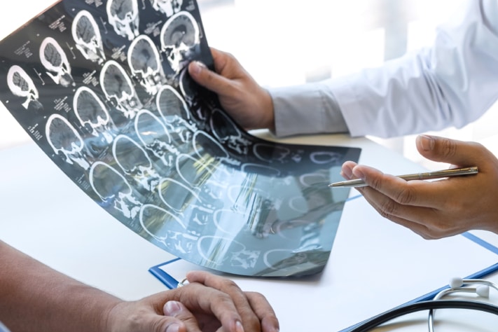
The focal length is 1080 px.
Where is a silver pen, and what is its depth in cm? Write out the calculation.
Location: (417, 176)
Edge pixels: (328, 185), (478, 169)
Size in the image = √((478 - 328)² + (185 - 169)²) = 151 px
True size ≈ 13.4 cm
Depth = focal length · true size / size in the image = 1080 · 13.4 / 151 = 95.8 cm
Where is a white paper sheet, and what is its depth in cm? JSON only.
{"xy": [364, 274], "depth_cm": 103.0}
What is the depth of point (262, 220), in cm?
110.4
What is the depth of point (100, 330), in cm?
91.3
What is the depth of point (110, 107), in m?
1.086
